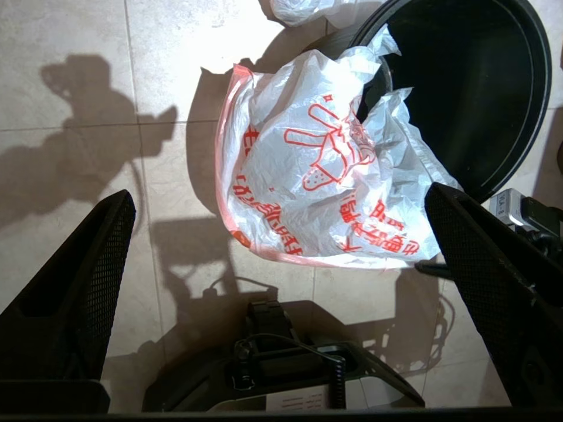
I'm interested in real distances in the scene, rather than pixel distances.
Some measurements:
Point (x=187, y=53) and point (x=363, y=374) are 0.54 meters apart.
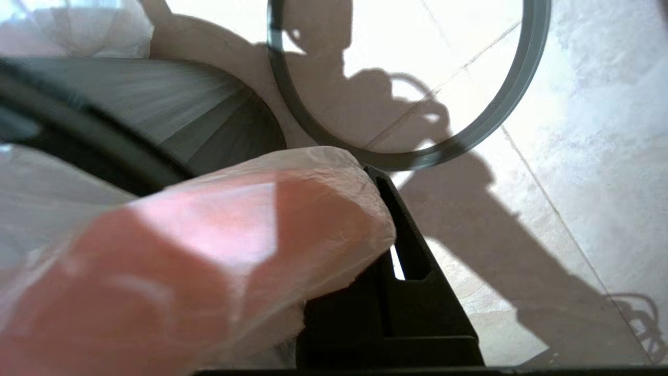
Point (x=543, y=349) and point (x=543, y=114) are 0.38 meters apart.
